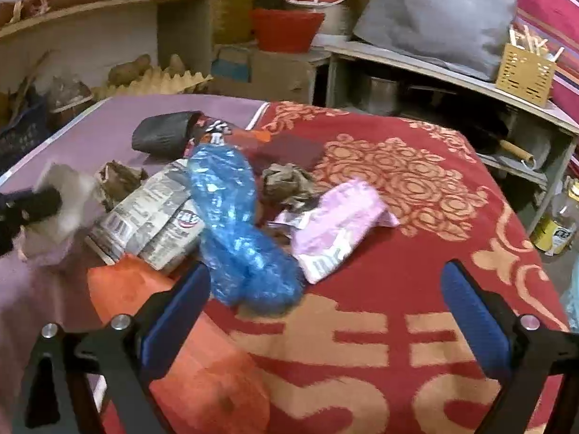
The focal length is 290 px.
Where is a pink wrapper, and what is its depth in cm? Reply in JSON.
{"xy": [341, 221], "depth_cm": 21.5}
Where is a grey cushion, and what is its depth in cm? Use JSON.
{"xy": [436, 9], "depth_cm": 67.8}
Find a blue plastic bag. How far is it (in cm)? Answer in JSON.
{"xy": [238, 226], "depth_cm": 17.7}
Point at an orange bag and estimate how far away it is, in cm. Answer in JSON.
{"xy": [190, 349], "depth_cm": 13.7}
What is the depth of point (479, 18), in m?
0.626
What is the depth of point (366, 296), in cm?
19.5
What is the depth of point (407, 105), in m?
0.981
